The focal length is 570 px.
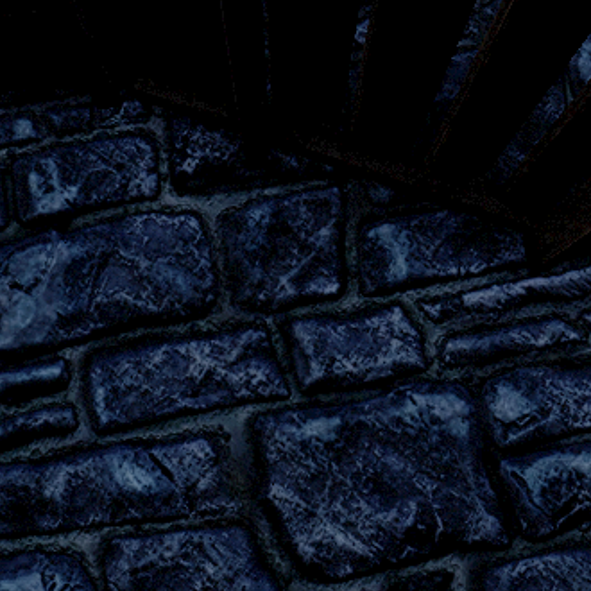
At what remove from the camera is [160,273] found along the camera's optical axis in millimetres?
2828

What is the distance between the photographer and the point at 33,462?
8.50 ft

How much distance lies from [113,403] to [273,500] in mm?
874

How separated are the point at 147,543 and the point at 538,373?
201 centimetres

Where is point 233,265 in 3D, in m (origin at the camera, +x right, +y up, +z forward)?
(-0.30, 0.13, 2.84)

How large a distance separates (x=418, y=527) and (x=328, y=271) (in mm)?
1290

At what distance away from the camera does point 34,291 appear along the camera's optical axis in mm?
2799

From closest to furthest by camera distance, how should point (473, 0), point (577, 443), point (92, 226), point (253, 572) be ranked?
1. point (473, 0)
2. point (253, 572)
3. point (577, 443)
4. point (92, 226)

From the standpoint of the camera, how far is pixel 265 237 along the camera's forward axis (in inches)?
113

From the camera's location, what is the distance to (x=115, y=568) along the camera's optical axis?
2.47 m

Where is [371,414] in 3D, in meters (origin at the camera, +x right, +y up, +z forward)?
(0.36, -0.57, 2.67)

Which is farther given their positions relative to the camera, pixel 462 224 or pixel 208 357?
pixel 462 224

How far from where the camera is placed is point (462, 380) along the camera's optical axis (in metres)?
2.71

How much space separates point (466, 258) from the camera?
287 cm

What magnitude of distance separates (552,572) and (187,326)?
206cm

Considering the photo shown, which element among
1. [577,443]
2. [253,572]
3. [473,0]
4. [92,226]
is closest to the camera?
[473,0]

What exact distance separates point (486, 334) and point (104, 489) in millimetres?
1951

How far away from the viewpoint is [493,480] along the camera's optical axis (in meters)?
2.59

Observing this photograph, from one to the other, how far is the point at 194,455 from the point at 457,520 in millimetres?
1264

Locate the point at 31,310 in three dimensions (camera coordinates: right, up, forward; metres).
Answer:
(-1.26, -0.09, 2.77)

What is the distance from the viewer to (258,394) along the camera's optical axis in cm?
268

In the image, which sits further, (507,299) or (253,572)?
(507,299)

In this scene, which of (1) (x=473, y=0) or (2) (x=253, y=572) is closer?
(1) (x=473, y=0)
